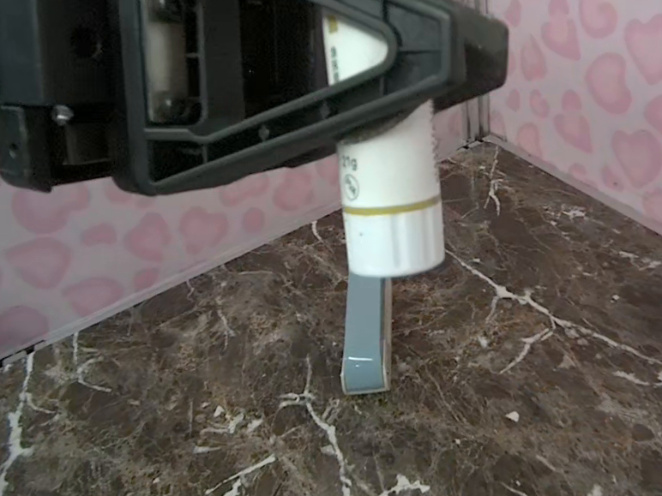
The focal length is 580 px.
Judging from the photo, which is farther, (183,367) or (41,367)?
(41,367)

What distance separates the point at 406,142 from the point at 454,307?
0.485 metres

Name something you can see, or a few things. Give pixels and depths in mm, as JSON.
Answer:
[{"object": "white glue stick", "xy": [390, 179], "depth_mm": 131}, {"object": "grey block", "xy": [364, 337], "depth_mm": 519}]

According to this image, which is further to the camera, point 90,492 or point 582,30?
point 582,30

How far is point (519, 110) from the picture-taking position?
81.1cm

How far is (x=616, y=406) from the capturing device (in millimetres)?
469

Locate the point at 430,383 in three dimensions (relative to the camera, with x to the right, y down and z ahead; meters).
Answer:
(0.095, 0.112, 0.530)

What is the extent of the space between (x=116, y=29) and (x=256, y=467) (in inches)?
16.77

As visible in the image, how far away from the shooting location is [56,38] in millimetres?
133

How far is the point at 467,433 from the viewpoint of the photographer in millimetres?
485

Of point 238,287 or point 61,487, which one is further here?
point 238,287

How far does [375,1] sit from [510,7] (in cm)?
72.2

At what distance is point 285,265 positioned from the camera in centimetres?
70.3

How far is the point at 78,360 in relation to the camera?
652mm

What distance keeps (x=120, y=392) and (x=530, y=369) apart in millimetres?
384

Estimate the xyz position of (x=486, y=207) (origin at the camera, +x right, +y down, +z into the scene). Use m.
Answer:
(0.202, -0.049, 0.713)

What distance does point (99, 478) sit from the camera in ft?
1.764

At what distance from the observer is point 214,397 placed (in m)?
0.575
